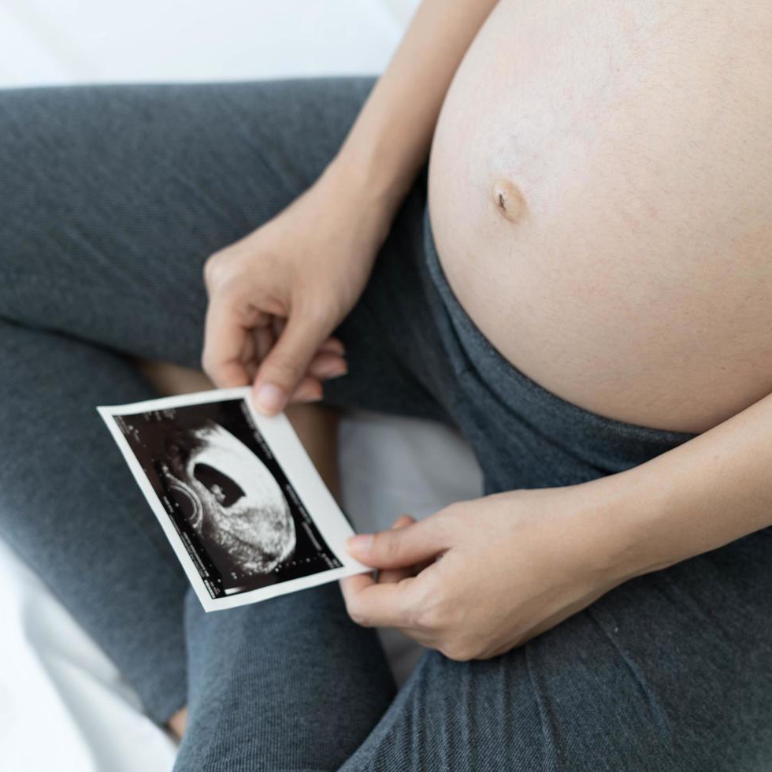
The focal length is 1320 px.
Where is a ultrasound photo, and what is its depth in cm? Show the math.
Position in the image: (232, 495)
Edges: (137, 403), (323, 581)
Apparent size = √((323 - 137)² + (581 - 403)²) = 257 px
Actual size ≈ 10.3 cm
Distance = focal length · actual size / apparent size = 1320 · 10.3 / 257 = 52.9 cm
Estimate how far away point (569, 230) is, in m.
0.48
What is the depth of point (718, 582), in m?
0.52
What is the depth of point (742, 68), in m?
0.45
